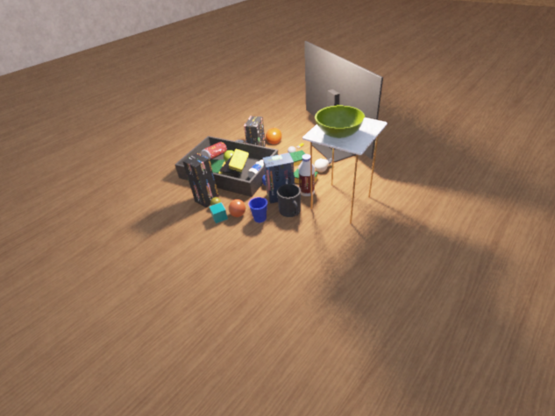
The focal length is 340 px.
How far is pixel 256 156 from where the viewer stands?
5.277 feet

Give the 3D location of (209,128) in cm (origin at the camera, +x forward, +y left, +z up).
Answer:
(189.1, 37.6, 44.0)

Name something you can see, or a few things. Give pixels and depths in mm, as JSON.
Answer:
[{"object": "bowl", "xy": [339, 120], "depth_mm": 1157}, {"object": "block", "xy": [218, 213], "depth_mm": 1287}, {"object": "ball", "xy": [237, 208], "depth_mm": 1284}, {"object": "sponge", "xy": [238, 160], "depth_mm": 1446}]

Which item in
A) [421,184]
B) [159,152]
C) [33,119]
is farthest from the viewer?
[33,119]

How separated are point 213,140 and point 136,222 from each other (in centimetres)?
55.8

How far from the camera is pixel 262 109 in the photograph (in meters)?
2.023

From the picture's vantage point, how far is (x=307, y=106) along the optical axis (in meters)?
1.753

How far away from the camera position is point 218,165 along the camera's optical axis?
154.5cm

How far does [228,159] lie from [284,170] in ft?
1.147

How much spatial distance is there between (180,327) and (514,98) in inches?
80.78

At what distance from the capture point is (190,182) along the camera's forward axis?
1344mm

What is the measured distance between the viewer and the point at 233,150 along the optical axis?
164.9cm

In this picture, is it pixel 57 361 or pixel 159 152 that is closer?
pixel 57 361

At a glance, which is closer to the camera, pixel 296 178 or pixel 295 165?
pixel 296 178

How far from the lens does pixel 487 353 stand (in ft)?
2.875

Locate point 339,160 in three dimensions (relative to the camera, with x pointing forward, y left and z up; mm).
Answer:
(1560, -282, 215)

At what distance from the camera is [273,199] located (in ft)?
4.469

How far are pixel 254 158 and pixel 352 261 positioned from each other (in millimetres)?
732
